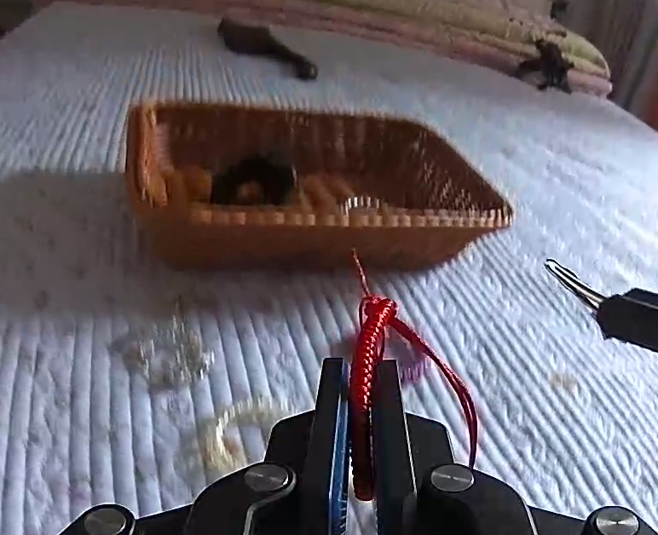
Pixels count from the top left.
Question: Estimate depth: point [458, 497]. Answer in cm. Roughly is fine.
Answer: 7 centimetres.

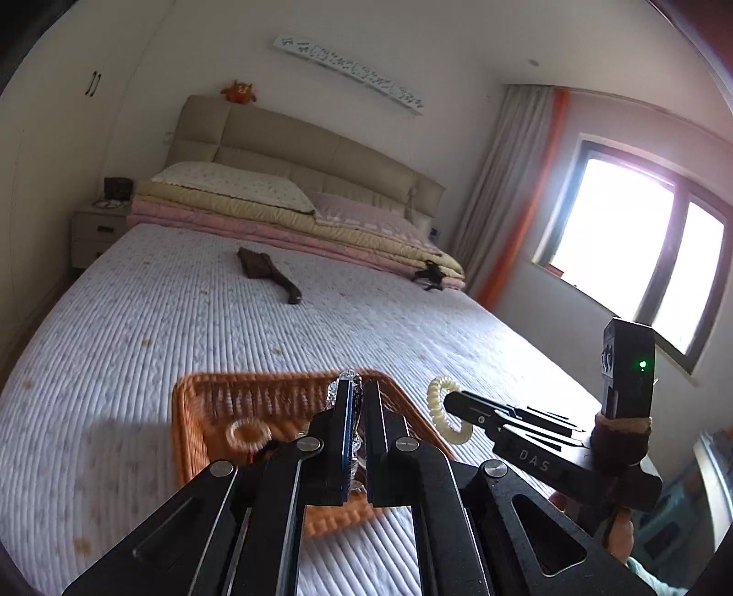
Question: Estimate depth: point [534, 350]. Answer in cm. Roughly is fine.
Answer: 116 centimetres.

